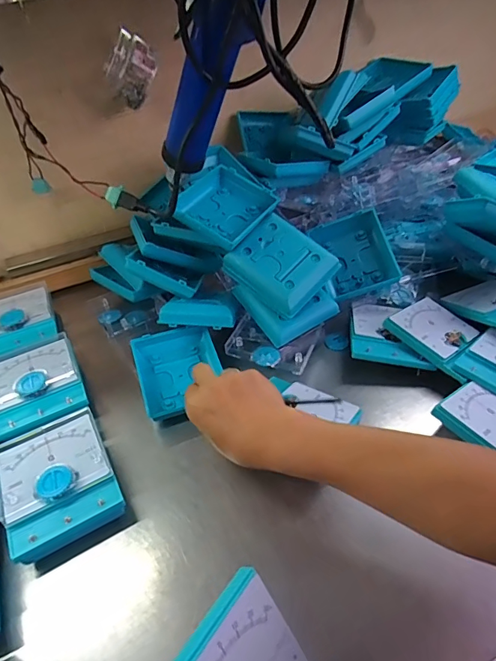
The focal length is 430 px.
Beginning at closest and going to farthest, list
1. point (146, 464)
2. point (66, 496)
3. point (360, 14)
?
point (66, 496) < point (146, 464) < point (360, 14)

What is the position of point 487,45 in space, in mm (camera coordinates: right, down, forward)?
(480, -573, 858)

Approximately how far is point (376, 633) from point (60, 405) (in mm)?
370

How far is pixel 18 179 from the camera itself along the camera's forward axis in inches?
24.77

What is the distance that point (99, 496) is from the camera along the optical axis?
1.281 feet

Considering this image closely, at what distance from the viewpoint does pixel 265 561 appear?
0.368 metres

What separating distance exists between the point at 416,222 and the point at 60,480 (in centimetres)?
60.3

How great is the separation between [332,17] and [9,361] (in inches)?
29.12

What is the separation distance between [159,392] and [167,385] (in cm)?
1.3

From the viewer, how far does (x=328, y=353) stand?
0.541 metres

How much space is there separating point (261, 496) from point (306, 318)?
21.3 cm

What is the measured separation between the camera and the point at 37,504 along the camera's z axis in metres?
0.386

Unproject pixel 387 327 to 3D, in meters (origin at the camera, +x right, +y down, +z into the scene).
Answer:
(0.168, -0.004, 0.518)

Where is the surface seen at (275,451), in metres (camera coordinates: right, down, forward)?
(0.023, 0.098, 0.346)

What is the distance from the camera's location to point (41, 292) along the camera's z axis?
0.611 metres

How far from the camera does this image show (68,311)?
63.9 cm

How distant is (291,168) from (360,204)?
0.121 m

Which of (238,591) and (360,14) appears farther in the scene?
(360,14)

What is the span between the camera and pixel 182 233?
53.8 centimetres

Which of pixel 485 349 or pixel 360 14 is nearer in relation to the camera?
pixel 485 349

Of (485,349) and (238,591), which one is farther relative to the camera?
(485,349)

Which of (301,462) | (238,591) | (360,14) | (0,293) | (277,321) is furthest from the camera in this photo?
(360,14)

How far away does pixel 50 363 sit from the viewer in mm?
507
